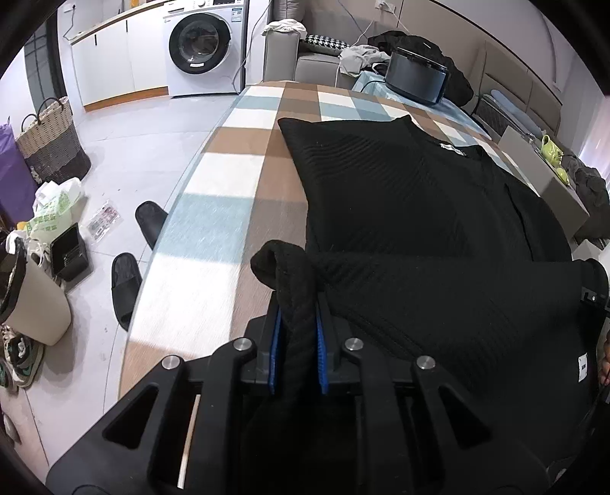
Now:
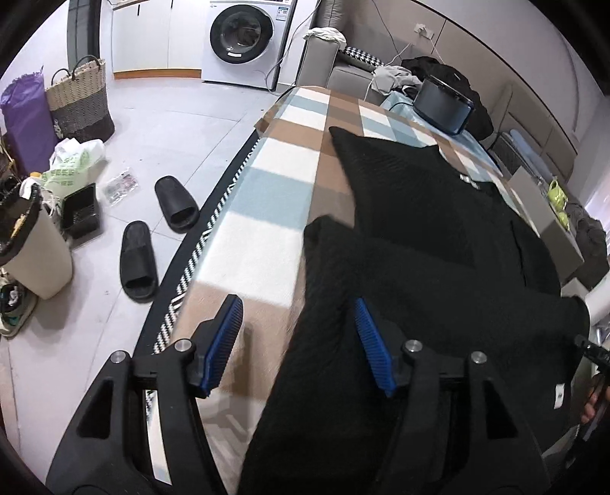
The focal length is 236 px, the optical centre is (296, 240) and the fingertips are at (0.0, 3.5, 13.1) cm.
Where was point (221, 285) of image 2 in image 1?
[152, 342]
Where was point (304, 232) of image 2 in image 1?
[240, 263]
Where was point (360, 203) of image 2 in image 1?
[313, 202]
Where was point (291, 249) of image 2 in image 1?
[225, 288]
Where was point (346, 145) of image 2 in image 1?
[297, 136]
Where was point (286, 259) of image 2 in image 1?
[220, 299]
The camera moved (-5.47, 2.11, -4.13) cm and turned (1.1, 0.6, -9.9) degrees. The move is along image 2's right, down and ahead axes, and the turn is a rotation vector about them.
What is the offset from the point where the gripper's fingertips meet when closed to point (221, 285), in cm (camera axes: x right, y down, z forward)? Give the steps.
Match in image 1: (152, 342)
Lens distortion: too large to triangulate
Depth ≈ 16.9 cm
Right of the camera ≈ -5.7 cm
Down from the camera ≈ 3.4 cm
From the fingertips = (right, down, depth) − fingertips = (-5.7, 3.4, 16.9) − (0.0, 3.5, 13.1) = (-5.7, -0.1, 3.8) cm
Between the fingers? no
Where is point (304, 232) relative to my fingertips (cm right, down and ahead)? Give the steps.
Match in image 1: (240, 263)
Lens distortion: small
With the camera's turn undone = (240, 263) rotated by (-1.1, -0.6, 9.9) degrees = (234, 257)
Parallax in x = 234 − 304 = -70 px
Pixels from centre = 234 − 296 = -62 px
Depth = (focal length × move right − pixels from centre × move ahead) / parallax = (236 × (-5.47) − (-62) × (-4.13)) / (-70) = (-1290.92 − 256.06) / (-70) = -1546.98 / (-70) = 22.1 cm
Right of the camera = (x − centre x) × depth / focal length = (304 − 296) × 22.1 / 236 = 0.7 cm
Down from the camera = (y − centre y) × depth / focal length = (232 − 240) × 22.1 / 236 = -0.7 cm
From the fingertips = (right, down, depth) − fingertips = (0.7, -0.7, 22.1) − (0.0, 3.5, 13.1) = (0.7, -4.2, 9.0) cm
Between the fingers? no
